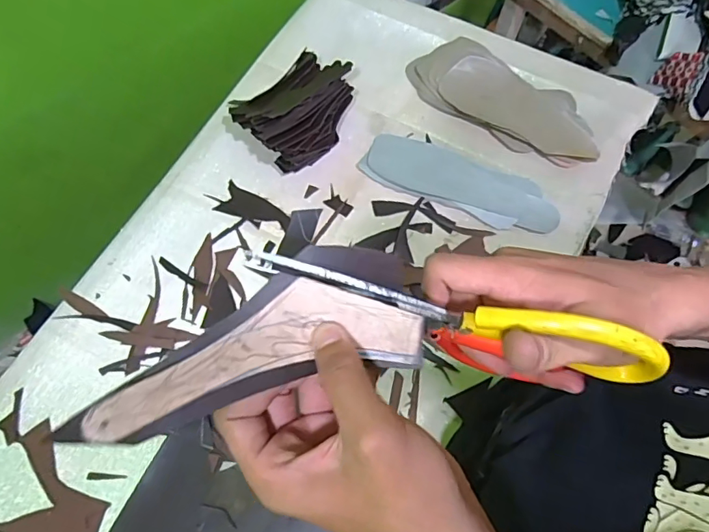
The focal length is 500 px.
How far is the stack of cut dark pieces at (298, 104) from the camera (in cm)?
75.2
